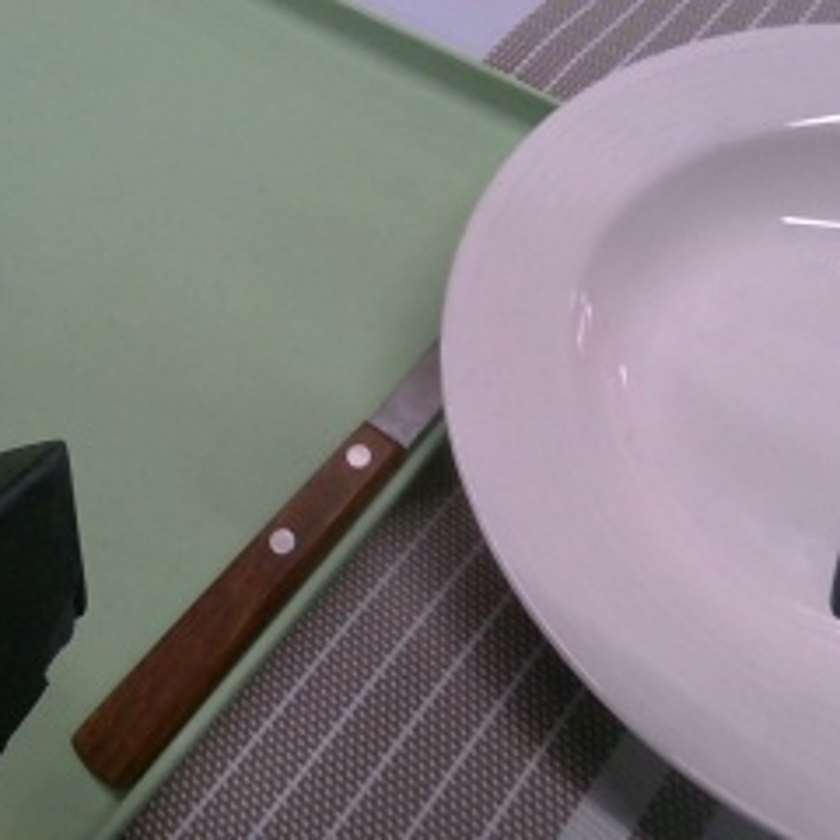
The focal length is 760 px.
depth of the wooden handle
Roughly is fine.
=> Depth: 0.17 m.
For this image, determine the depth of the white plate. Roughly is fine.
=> Roughly 0.20 m.
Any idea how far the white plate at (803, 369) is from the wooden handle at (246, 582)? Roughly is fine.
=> Around 0.15 m, point to point.
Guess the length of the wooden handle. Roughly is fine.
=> Roughly 0.10 m.
